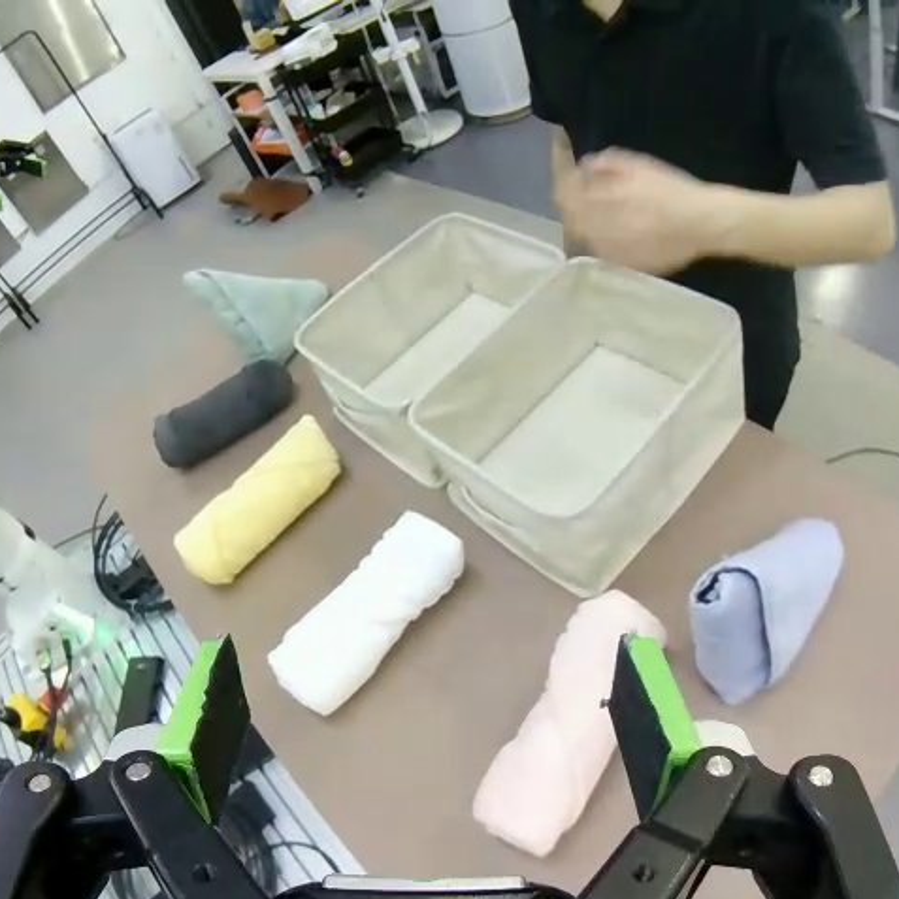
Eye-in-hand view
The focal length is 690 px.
Q1. how long is the white roll located at (334,649) actually, not in the image
(in millimeters)
A1. 214 millimetres

Q2. Can I get the width of the white roll located at (334,649), in millimeters?
A2. 74 millimetres

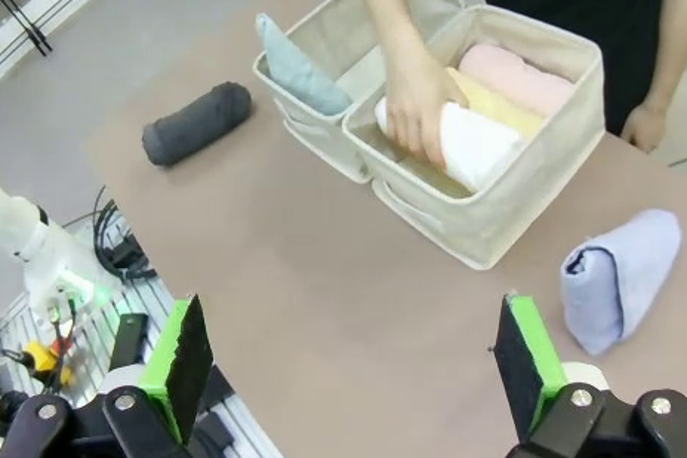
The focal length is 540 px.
Q3. Can I get the width of the white towel located at (480,144), in millimeters?
A3. 86 millimetres

